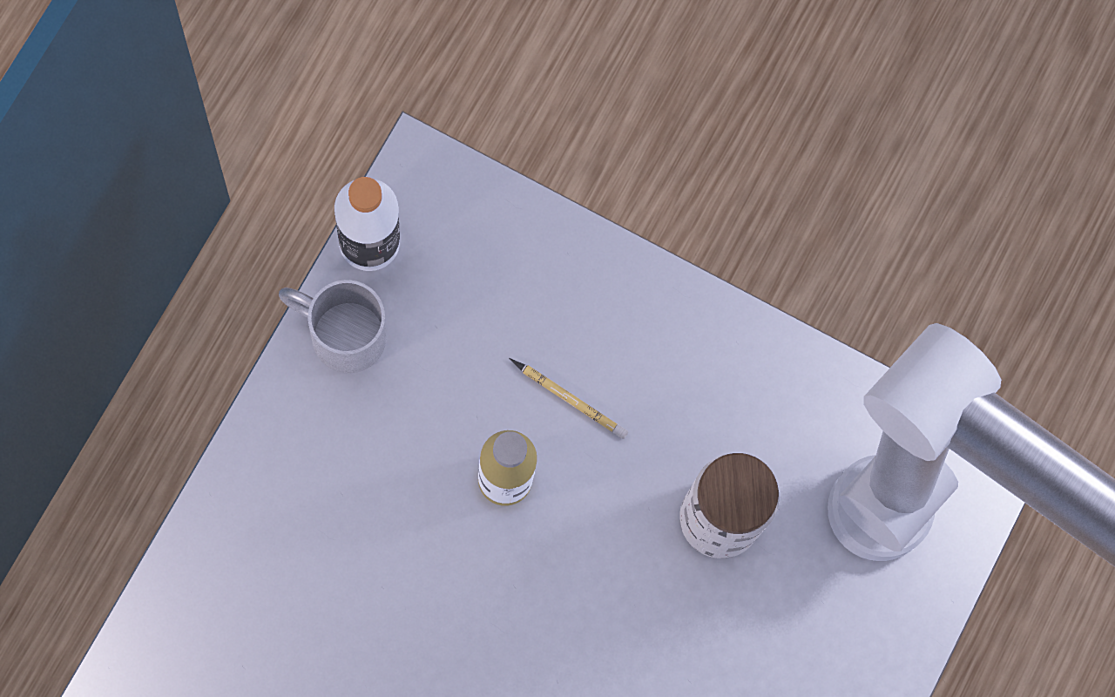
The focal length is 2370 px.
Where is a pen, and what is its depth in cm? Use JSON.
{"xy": [571, 399], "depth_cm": 225.2}
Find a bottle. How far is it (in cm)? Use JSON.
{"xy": [507, 467], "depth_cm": 210.9}
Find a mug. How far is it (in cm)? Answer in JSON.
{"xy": [342, 323], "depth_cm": 226.3}
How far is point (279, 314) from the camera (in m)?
3.039
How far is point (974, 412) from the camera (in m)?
1.846
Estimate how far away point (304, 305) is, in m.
2.204
